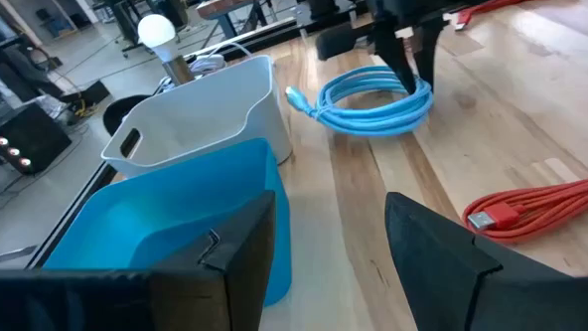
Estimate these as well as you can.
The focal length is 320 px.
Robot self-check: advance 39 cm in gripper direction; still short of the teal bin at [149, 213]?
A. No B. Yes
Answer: A. No
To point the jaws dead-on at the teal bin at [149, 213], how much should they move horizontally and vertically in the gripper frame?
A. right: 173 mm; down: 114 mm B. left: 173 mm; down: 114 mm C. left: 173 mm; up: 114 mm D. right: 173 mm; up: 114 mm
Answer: B. left: 173 mm; down: 114 mm
